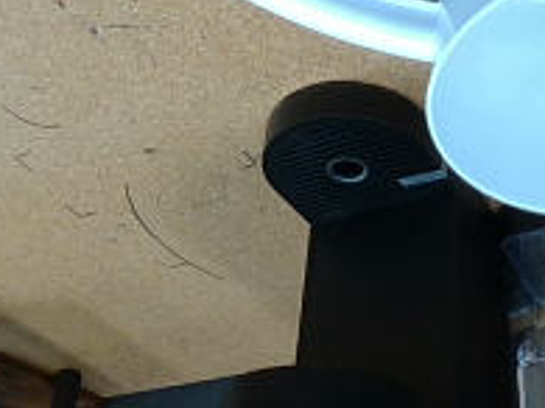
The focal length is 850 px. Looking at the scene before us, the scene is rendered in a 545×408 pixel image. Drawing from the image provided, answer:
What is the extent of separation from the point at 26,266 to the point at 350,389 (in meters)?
0.473

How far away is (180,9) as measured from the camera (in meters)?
0.518

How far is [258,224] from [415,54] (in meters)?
0.463

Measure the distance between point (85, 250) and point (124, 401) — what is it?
358 millimetres

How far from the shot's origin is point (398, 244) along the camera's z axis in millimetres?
588

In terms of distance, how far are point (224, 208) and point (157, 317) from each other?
0.764 feet

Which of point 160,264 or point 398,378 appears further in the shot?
point 160,264

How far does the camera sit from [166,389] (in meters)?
1.045

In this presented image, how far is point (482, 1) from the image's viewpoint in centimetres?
15.2

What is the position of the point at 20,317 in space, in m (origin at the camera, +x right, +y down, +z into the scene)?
(-0.259, 0.118, 0.920)

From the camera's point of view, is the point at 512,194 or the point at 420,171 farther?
the point at 420,171

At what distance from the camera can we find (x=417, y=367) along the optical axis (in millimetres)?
527

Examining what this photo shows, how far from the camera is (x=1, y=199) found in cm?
72.9

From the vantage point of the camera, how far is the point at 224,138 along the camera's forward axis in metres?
0.618

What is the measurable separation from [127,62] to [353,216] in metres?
0.192

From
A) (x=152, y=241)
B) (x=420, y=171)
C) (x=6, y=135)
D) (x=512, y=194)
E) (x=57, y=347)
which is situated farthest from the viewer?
(x=57, y=347)

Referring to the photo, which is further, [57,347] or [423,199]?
[57,347]

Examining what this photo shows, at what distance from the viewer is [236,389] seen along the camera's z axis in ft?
1.525

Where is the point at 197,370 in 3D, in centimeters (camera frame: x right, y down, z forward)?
(-8.6, 19.1, 99.2)

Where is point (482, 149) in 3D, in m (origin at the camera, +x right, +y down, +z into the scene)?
(0.048, -0.013, 0.193)

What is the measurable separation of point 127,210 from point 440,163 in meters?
0.280

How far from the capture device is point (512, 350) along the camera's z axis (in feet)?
1.950

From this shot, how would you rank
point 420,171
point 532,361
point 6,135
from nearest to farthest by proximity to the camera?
point 532,361 → point 420,171 → point 6,135
